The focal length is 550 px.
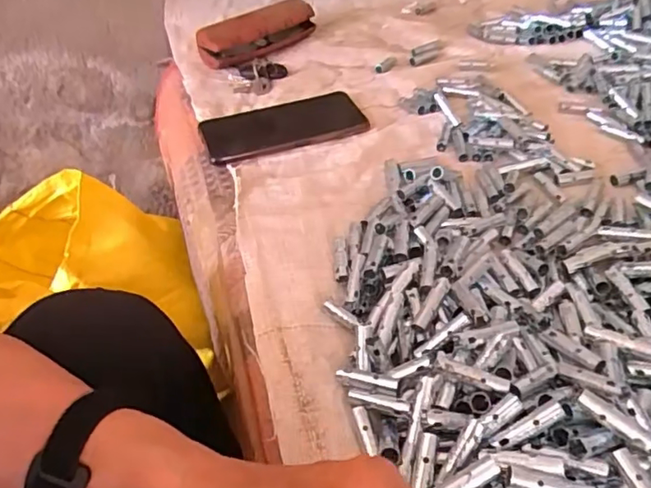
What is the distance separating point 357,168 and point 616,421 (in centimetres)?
30.1

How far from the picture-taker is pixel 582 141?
549mm

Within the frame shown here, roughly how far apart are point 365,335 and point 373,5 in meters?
0.613

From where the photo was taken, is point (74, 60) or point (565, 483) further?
point (74, 60)

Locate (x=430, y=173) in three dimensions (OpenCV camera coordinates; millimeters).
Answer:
(91, -61, 481)

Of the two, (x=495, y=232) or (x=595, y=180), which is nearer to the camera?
(x=495, y=232)

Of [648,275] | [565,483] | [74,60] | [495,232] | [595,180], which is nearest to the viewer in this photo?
[565,483]

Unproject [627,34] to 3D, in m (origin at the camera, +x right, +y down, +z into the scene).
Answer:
(0.361, -0.250, 0.661)

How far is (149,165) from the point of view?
2.878 ft

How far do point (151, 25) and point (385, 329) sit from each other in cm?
58.6

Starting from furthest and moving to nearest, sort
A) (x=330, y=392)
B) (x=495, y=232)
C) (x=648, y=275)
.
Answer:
(x=495, y=232), (x=648, y=275), (x=330, y=392)

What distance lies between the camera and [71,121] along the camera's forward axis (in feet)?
2.608

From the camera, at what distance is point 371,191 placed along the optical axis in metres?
0.489

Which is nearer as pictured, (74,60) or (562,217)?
(562,217)

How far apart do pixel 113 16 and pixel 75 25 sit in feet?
0.163

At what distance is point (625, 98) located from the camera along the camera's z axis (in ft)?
1.909

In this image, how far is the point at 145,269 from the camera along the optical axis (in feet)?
1.951

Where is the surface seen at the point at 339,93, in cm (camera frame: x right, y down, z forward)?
(1.6, -16.8, 61.9)

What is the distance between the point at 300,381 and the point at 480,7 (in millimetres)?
689

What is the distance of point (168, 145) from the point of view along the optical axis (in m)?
0.631

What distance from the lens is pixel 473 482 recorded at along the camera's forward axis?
0.272 metres

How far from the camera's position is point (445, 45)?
2.278 feet

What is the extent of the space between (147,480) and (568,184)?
0.417 m
